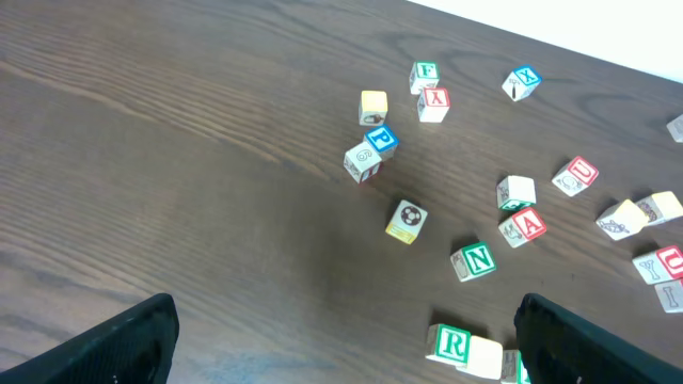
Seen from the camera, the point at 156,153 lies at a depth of 394 millimetres.
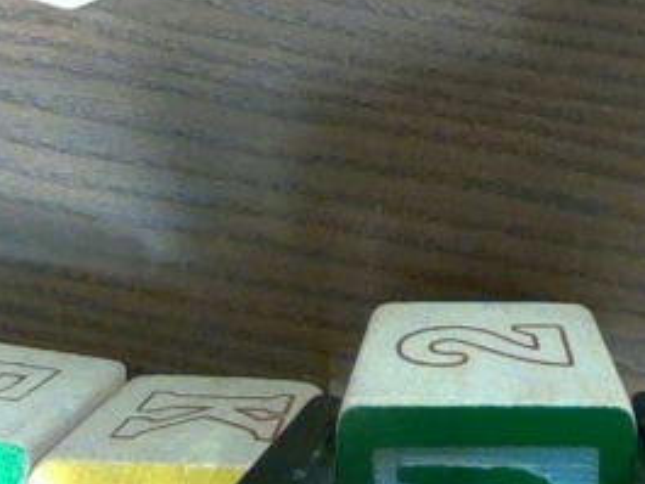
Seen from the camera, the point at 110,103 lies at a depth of 121 millimetres.
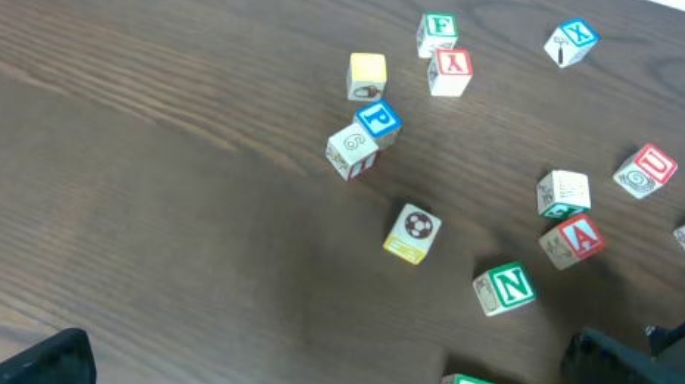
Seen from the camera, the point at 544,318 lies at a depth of 373 millimetres.
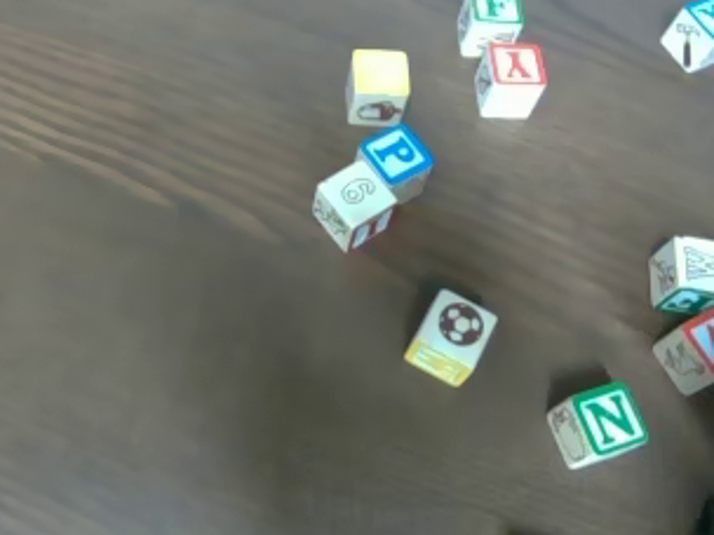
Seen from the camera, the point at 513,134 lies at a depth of 452 millimetres.
